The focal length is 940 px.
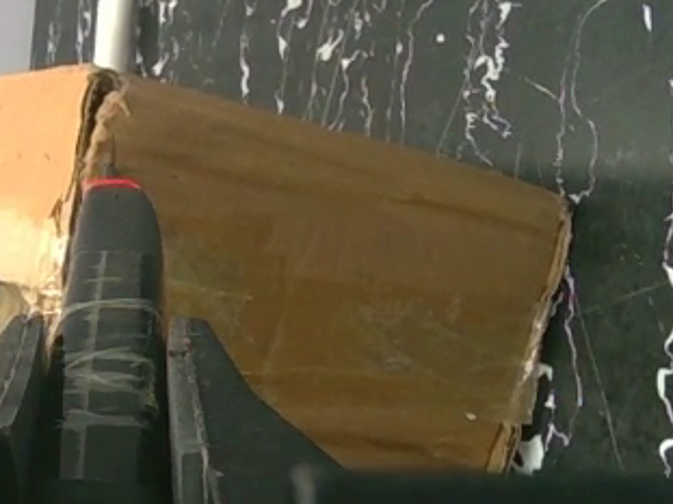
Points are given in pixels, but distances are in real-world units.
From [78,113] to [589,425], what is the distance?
22.4 centimetres

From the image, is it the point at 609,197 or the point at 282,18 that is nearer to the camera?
the point at 609,197

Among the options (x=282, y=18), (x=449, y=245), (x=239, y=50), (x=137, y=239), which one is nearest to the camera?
(x=137, y=239)

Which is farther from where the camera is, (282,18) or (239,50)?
(239,50)

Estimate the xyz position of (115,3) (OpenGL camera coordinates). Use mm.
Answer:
(-160, 181, -661)

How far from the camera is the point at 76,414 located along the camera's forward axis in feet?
0.324

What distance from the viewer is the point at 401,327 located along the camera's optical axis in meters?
0.345

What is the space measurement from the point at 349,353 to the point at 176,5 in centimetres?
37.6

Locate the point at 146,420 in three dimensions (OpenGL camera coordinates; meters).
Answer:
(-0.020, -0.018, -0.097)

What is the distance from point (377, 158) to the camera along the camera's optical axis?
33.3cm

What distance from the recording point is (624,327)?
36.3cm

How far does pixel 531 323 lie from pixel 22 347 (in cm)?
28.2

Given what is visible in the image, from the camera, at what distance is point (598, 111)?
0.375 meters

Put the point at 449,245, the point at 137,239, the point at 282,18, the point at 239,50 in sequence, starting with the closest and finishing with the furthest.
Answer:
the point at 137,239 → the point at 449,245 → the point at 282,18 → the point at 239,50

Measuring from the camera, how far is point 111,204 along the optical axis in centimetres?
16.2

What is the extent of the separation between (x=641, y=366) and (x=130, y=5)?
1.503ft

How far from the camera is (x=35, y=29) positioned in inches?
33.17

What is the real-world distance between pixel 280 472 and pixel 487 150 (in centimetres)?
34.1

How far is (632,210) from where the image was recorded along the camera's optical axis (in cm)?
36.2

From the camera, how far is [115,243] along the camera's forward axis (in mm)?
151

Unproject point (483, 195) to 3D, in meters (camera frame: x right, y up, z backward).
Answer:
(0.052, 0.021, -0.358)

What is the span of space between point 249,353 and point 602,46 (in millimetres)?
180
